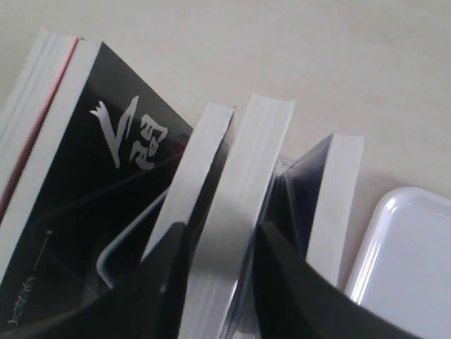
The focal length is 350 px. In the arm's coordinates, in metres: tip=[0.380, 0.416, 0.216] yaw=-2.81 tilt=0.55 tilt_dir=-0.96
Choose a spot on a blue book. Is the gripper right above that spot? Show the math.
Blue book: pixel (337, 190)
Spot straight below the gripper: (223, 246)
Offset right in the picture ≈ 0.040 m
Offset up in the picture ≈ 0.021 m
Picture right, in the arm's axes = (cos(yaw), sin(yaw)) = (cos(-2.81), sin(-2.81)) = (-0.946, -0.326)
Picture up, in the arm's axes = (-sin(yaw), cos(yaw)) = (0.326, -0.946)
Move = offset right · picture right + offset up · picture up = 0.040 · (-0.946, -0.326) + 0.021 · (0.326, -0.946) = (-0.031, -0.033) m
Target = tip + move = (0.380, 0.416) + (-0.031, -0.033) = (0.349, 0.383) m
Distance to move = √((-0.031)² + (-0.033)²) = 0.045 m
Lined up (within 0.02 m)? 0.045 ≥ 0.02, so no
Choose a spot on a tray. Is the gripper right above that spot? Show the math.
Tray: pixel (409, 261)
Spot straight below the gripper: (223, 246)
Offset right in the picture ≈ 0.131 m
Offset up in the picture ≈ -0.025 m
Picture right, in the arm's axes = (cos(yaw), sin(yaw)) = (cos(-2.81), sin(-2.81)) = (-0.946, -0.326)
Picture up, in the arm's axes = (-sin(yaw), cos(yaw)) = (0.326, -0.946)
Move = offset right · picture right + offset up · picture up = 0.131 · (-0.946, -0.326) + (-0.025) · (0.326, -0.946) = (-0.132, -0.019) m
Target = tip + move = (0.380, 0.416) + (-0.132, -0.019) = (0.248, 0.397) m
Distance to move = √((-0.132)² + (-0.019)²) = 0.133 m
Lined up (within 0.02 m)? 0.133 ≥ 0.02, so no
